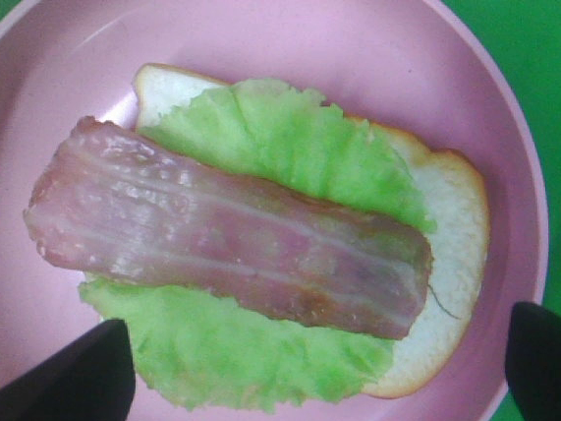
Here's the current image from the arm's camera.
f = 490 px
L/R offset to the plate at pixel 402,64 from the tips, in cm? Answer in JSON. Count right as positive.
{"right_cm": 3.5}
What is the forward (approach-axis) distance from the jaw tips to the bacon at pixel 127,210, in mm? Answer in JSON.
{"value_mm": 47}
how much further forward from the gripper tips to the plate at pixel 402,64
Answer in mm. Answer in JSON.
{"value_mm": 85}
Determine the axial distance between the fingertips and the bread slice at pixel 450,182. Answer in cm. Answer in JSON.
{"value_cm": 6.6}
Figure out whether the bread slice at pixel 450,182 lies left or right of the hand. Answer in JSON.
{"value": "right"}
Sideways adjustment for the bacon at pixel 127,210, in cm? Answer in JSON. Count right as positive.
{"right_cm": -5.8}
